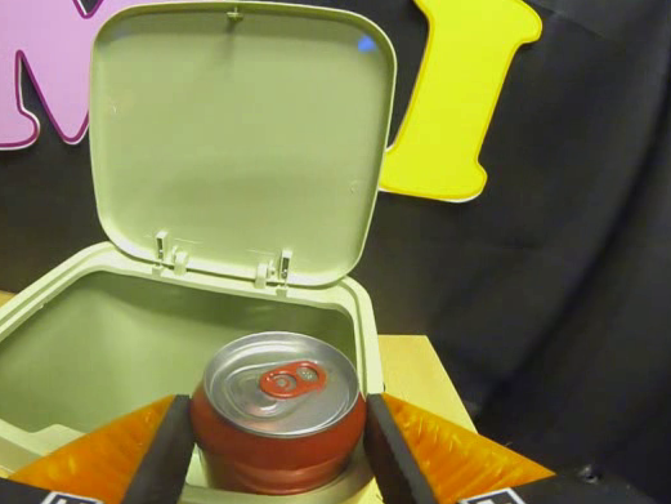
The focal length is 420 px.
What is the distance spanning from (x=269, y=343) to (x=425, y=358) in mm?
567

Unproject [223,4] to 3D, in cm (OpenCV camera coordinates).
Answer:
(-5.9, -16.0, 19.0)

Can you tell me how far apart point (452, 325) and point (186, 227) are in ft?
1.689

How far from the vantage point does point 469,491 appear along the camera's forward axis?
8.4 cm

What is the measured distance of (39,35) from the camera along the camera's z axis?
310 mm

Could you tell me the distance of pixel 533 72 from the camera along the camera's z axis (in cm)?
41.5

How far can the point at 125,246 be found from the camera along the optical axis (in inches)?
10.98

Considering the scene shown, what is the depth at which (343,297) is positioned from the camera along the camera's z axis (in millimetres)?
272

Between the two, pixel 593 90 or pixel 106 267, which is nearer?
pixel 106 267

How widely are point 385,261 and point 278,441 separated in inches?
18.22

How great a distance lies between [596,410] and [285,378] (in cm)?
64.7

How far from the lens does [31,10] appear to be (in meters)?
0.289

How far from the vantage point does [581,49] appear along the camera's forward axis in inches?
15.73

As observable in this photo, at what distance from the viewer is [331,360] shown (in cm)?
13.7

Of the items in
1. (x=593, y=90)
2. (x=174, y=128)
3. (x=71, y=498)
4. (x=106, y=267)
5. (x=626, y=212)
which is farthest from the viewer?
(x=626, y=212)

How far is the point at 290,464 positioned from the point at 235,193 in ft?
0.634

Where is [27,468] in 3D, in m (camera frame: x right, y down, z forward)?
(-0.079, 0.069, 0.073)

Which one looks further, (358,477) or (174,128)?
(174,128)

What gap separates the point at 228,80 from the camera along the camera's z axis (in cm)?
21.8

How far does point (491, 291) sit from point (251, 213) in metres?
0.481

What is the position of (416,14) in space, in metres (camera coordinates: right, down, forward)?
(0.096, -0.278, 0.364)

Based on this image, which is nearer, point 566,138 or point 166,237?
point 166,237

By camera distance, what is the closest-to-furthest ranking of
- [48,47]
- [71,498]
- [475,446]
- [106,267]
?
[71,498], [475,446], [106,267], [48,47]
